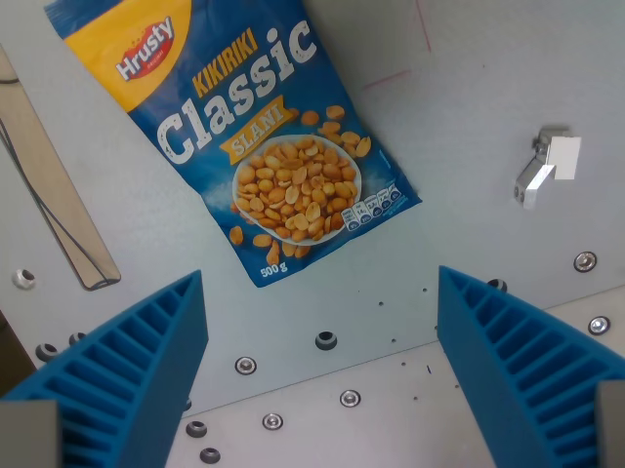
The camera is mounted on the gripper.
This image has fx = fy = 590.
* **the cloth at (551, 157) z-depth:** no cloth in this image
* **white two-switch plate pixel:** not in frame
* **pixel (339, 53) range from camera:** 31 cm
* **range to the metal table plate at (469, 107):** 33 cm
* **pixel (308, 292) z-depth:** 37 cm
